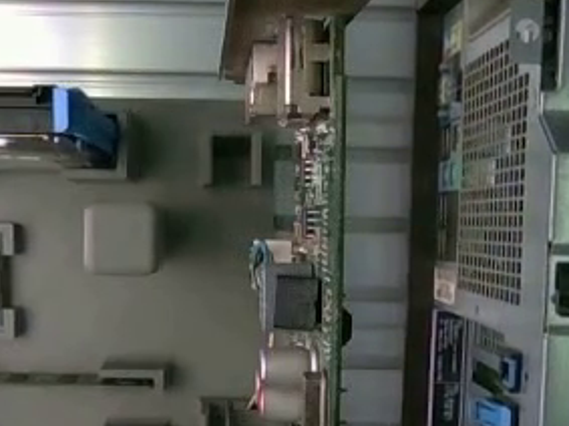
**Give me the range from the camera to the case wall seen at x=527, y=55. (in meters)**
around 0.311 m

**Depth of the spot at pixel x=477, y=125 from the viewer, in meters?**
around 0.385 m

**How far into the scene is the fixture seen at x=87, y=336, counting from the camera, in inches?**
around 17.4 in

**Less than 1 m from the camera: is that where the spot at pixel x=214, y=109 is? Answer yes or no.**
yes

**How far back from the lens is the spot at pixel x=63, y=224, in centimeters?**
around 44.2 cm

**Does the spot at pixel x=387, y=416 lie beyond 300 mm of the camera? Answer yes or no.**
yes

